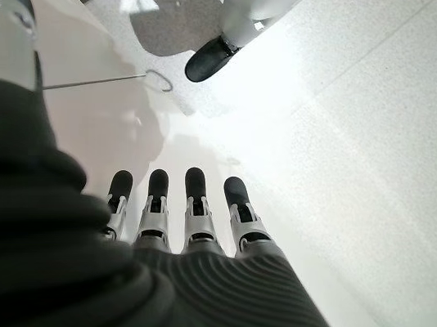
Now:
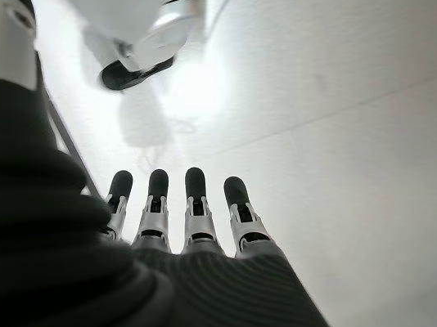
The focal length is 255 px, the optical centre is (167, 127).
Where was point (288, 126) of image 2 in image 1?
[415, 15]
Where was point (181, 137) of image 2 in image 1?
[287, 78]
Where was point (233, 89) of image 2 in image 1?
[331, 0]
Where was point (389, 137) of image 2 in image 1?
out of view
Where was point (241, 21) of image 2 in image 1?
out of view
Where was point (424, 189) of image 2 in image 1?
out of view
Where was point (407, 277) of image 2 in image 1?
out of view
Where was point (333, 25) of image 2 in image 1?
out of view
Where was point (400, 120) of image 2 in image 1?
out of view
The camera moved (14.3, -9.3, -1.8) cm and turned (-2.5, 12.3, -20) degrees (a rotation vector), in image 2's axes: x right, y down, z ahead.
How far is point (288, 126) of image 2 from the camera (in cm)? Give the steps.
In image 1: (415, 15)
Lens distortion: too large to triangulate
Depth ≈ 71.1 cm
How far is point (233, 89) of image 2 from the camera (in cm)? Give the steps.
In image 1: (331, 0)
Lens distortion: too large to triangulate
Depth ≈ 67.8 cm
